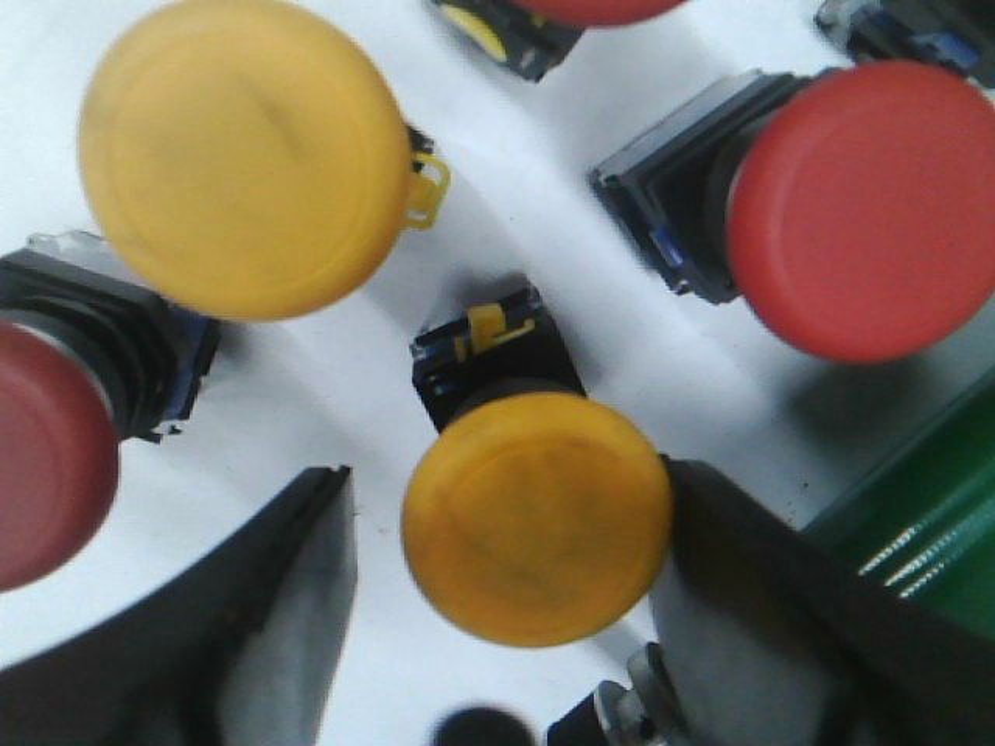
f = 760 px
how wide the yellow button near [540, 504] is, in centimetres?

I'd put it at 3.8 centimetres.

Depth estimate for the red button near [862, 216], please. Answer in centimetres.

Depth: 9.8 centimetres.

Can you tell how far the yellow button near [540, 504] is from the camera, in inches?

I'd say 4.1 inches.

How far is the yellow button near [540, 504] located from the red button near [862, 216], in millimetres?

Estimated: 56 millimetres.

